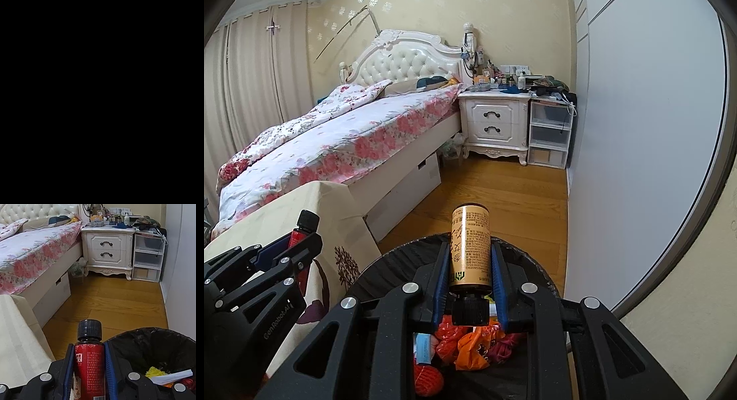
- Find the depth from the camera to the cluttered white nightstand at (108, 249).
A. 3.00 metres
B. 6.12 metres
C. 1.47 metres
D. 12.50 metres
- C.
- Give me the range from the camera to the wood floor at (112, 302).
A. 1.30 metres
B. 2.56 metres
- A.
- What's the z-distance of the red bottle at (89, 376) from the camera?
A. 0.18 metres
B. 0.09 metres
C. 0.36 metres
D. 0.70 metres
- B.
